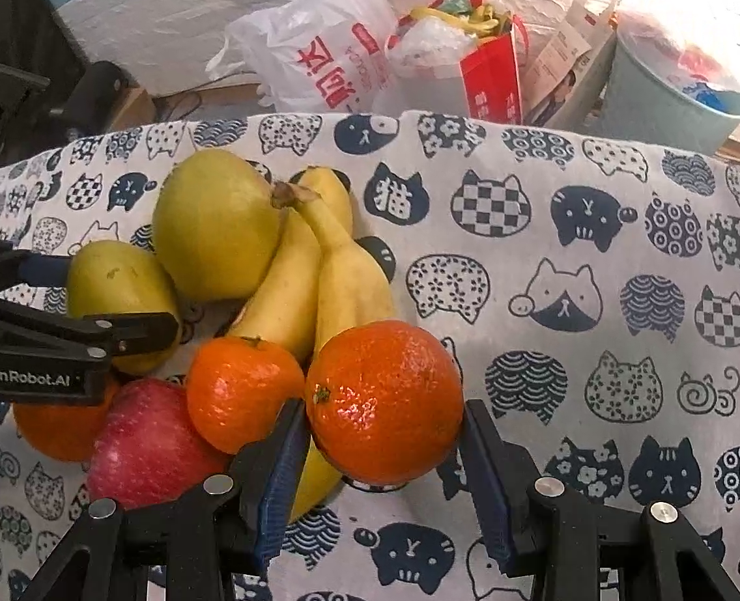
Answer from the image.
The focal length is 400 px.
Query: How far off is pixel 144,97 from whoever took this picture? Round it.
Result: Somewhere near 32 inches.
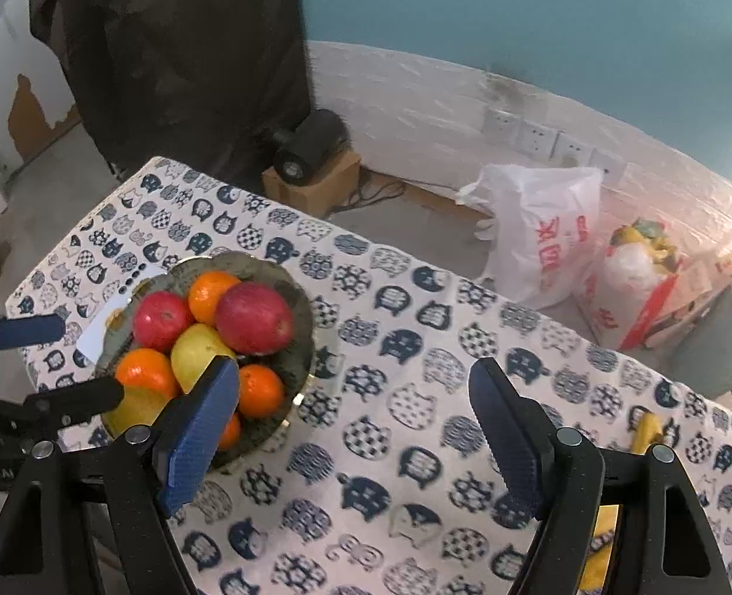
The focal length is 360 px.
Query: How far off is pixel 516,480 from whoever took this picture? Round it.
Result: Somewhere near 3 inches.
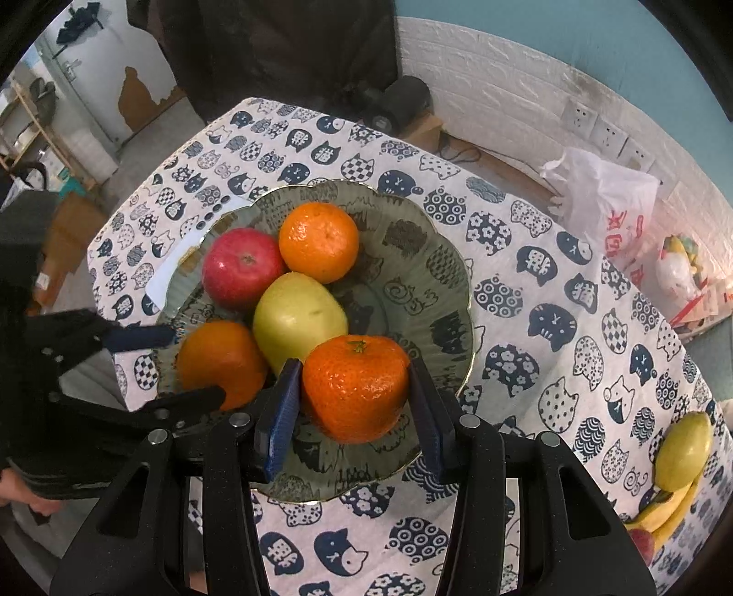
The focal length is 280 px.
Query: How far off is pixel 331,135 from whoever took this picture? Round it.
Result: Somewhere near 12 inches.
